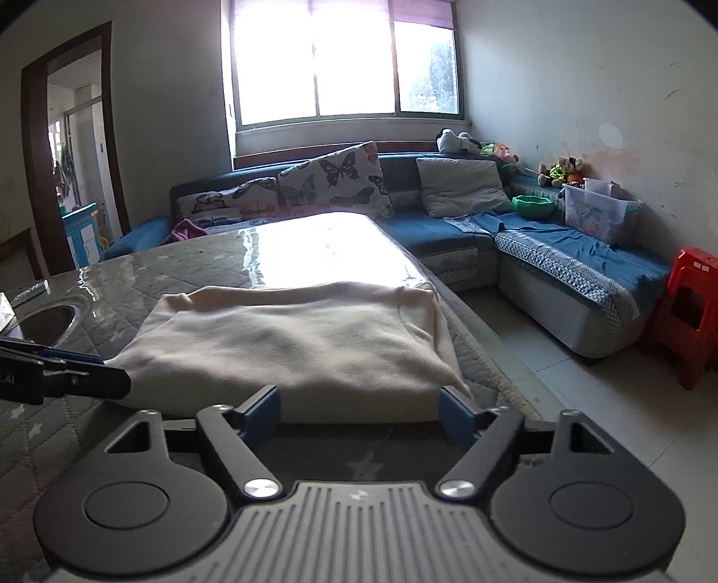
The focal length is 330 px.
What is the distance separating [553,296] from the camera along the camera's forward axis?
4.068 feet

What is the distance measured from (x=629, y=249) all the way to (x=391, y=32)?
257.4 centimetres

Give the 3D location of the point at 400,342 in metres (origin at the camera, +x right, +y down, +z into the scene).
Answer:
(0.028, 0.021, 0.221)

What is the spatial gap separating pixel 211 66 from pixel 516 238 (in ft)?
6.681

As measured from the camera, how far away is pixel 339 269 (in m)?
0.404

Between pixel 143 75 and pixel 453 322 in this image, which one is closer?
pixel 453 322

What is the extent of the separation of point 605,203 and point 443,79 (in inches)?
81.63

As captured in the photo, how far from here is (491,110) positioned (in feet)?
7.484

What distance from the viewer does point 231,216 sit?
1716 millimetres

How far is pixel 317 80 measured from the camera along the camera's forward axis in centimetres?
229.9

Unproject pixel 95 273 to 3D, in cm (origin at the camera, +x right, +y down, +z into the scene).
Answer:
(-52.7, -7.6, 51.5)

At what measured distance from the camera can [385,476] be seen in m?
0.159

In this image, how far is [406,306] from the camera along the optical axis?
27.3 cm

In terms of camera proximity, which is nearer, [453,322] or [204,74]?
[453,322]

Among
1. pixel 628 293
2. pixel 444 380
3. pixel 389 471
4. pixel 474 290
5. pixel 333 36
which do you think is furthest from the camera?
pixel 333 36

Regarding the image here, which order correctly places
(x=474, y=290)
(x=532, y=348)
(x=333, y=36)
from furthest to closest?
(x=333, y=36), (x=474, y=290), (x=532, y=348)

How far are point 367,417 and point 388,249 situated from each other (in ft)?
1.008

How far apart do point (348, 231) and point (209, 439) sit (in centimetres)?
50.8

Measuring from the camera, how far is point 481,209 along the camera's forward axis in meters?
1.871

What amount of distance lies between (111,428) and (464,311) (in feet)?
1.041

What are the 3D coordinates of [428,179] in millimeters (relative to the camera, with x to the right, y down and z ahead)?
(444, -835, 1966)

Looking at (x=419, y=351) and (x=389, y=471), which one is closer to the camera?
(x=389, y=471)

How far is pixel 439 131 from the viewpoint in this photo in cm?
260.6
